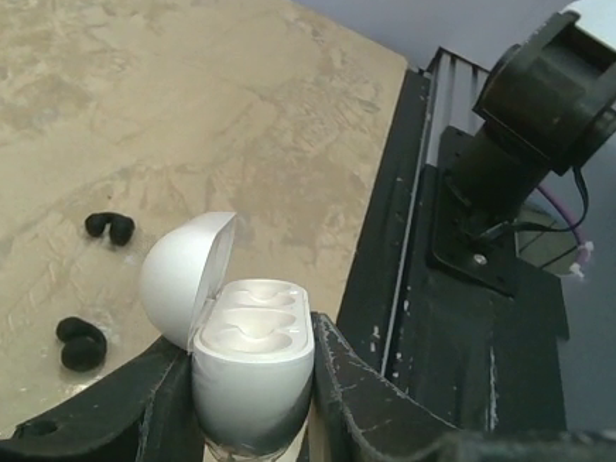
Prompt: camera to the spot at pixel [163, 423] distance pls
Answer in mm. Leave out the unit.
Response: 80

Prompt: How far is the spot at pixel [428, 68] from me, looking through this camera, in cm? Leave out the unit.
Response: 70.0

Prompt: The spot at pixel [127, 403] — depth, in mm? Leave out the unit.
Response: 84

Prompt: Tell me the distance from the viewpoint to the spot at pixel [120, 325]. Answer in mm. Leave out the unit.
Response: 276

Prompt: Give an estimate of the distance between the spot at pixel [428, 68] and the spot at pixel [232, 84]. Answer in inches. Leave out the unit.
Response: 12.8

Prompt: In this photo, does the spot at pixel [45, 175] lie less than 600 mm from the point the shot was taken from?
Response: yes

